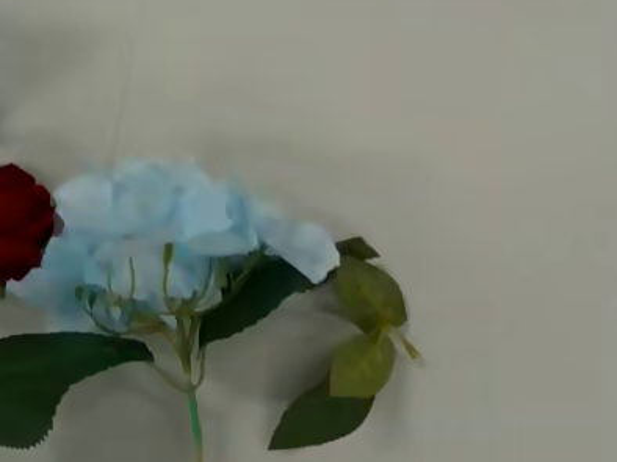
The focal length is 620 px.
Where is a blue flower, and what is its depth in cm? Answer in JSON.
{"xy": [165, 205], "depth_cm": 27.2}
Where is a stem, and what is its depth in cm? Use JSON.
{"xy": [196, 433], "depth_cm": 34.9}
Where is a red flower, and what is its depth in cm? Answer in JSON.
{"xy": [27, 216], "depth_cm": 33.7}
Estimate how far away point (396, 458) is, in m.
0.333
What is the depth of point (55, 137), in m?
0.382
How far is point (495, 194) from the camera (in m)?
0.342
